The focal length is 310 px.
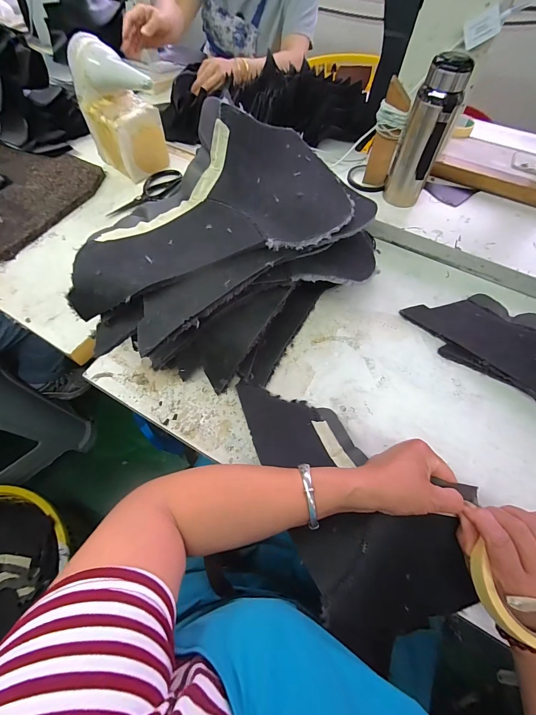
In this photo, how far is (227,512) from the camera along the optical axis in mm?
287

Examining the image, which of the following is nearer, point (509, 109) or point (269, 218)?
point (269, 218)

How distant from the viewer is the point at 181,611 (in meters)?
0.385

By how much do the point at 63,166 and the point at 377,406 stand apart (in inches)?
31.82

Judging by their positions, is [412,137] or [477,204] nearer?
[412,137]

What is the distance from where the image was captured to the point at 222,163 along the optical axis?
412 mm

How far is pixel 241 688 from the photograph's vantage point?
18.8cm

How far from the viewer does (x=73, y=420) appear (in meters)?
1.059

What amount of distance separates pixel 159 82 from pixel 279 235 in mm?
912

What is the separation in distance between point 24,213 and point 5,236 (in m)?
0.063

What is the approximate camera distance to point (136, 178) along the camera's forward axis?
66.1 cm

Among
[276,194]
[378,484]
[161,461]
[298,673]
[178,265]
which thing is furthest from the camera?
[161,461]

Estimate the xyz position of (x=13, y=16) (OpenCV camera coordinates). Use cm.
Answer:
(-92.9, -124.9, 111.2)

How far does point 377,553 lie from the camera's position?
313 mm

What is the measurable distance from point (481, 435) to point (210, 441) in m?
0.391

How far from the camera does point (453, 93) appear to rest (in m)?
0.473

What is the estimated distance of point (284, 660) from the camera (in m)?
0.220

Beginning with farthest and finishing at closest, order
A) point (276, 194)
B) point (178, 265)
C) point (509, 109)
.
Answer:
point (509, 109)
point (276, 194)
point (178, 265)

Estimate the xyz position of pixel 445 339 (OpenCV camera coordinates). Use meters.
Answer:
(0.297, -0.031, 0.515)

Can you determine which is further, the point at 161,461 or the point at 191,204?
the point at 161,461

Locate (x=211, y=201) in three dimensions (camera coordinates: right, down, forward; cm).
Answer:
(-7.6, -21.2, 41.5)

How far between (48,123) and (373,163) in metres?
0.735

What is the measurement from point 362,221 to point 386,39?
500 mm
